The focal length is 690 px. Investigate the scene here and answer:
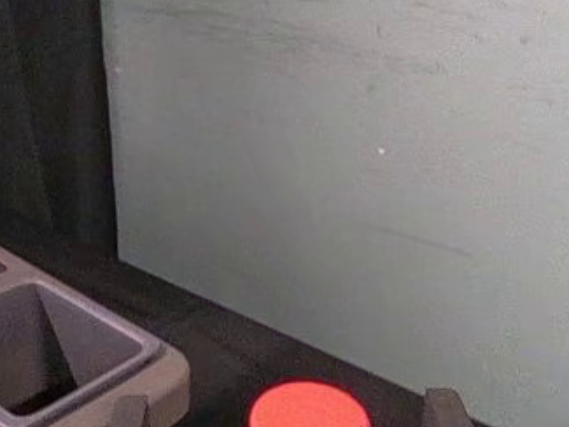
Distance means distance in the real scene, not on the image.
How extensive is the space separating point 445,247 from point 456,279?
3.6 centimetres

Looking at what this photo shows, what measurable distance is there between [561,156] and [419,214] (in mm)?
159

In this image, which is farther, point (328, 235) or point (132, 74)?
point (132, 74)

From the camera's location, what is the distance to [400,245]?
771 millimetres

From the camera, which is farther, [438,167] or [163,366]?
[438,167]

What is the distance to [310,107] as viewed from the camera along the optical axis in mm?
774

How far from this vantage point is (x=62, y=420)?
0.176m

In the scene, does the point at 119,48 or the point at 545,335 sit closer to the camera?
the point at 545,335

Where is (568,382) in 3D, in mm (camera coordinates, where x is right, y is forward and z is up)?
(280, 715, -166)

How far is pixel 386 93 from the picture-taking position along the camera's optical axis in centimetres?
71.8

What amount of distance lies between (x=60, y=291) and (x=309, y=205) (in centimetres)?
60.4

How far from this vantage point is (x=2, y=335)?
230mm

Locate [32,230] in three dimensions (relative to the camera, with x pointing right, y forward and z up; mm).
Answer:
(-229, 616, -15)

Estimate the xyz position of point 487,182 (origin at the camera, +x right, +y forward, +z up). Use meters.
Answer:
(0.198, 0.690, 0.031)

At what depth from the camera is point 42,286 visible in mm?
232

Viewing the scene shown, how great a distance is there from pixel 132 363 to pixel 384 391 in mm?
279

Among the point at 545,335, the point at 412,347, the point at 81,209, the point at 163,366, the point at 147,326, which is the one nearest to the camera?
the point at 163,366

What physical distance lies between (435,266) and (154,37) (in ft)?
1.478

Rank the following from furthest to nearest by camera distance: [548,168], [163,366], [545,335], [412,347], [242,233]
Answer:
[242,233], [412,347], [545,335], [548,168], [163,366]

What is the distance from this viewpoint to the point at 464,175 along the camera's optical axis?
2.297 ft

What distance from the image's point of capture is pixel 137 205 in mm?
1003

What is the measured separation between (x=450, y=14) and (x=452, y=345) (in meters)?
0.355

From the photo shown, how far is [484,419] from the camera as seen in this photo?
0.786 meters
